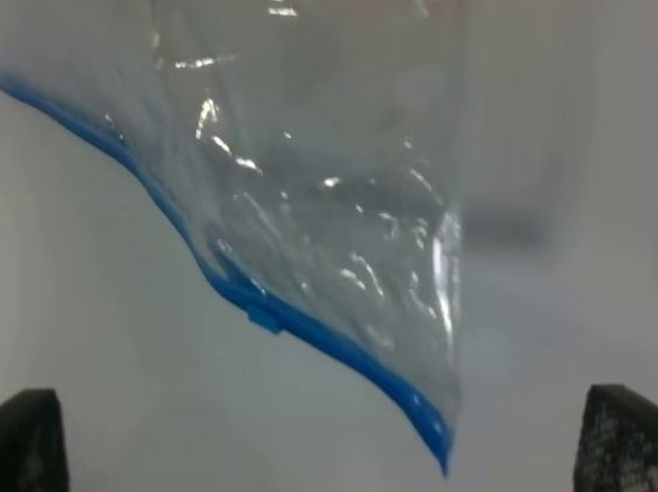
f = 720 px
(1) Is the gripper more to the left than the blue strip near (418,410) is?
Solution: Yes
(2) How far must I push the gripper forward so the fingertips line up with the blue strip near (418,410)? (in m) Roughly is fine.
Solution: Around 0.07 m forward.
